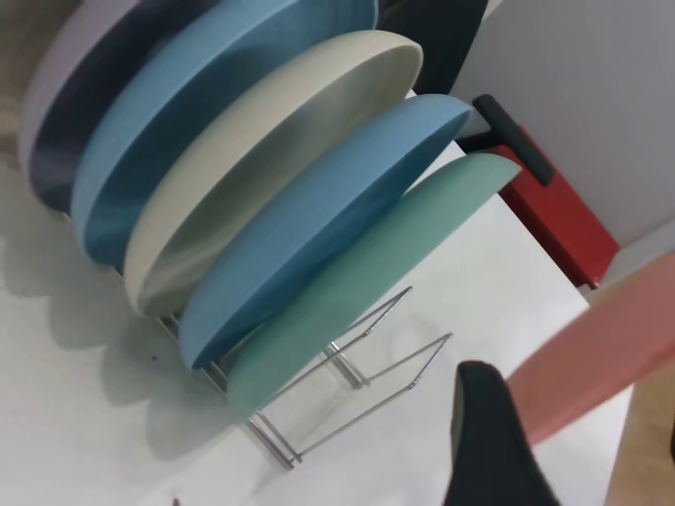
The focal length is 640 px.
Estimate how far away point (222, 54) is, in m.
0.27
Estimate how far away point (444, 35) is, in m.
1.25
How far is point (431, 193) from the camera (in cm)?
29.0
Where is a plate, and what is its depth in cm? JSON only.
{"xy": [354, 183], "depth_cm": 26.6}
